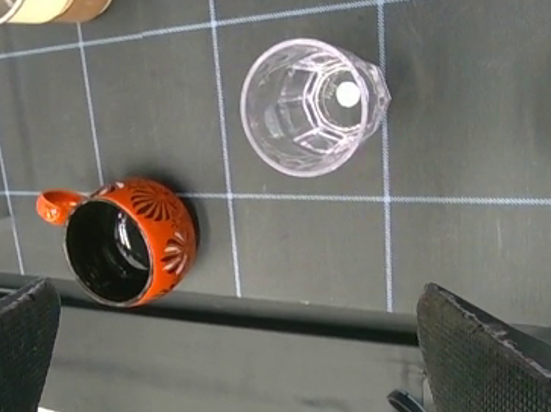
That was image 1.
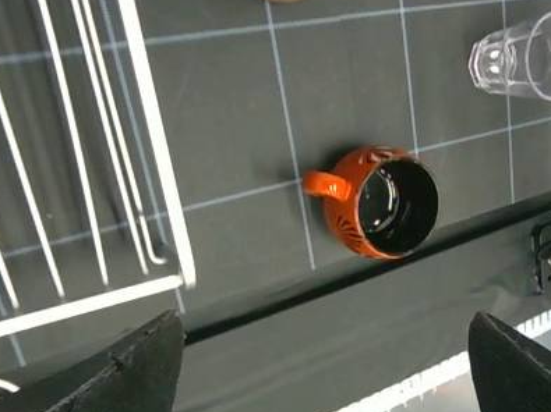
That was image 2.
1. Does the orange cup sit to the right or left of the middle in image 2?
Right
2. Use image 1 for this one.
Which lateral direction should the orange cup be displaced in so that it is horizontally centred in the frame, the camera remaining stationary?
Right
